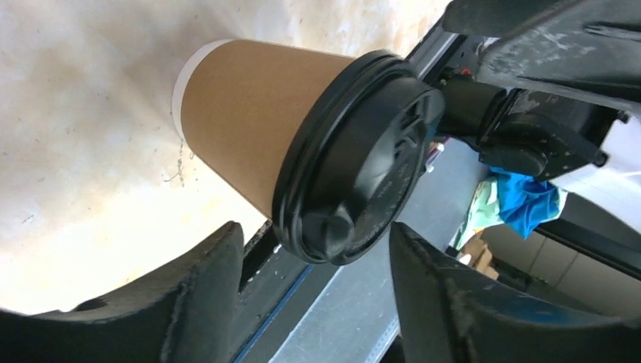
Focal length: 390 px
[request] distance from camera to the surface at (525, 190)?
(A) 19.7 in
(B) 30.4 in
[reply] (B)
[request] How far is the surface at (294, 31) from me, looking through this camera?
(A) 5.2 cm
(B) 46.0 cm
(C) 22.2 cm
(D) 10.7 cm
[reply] (C)
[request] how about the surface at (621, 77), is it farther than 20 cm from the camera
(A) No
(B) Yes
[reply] (A)
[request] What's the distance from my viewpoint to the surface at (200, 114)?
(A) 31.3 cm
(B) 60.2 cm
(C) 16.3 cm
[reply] (C)
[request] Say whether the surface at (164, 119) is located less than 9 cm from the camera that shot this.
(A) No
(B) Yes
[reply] (A)
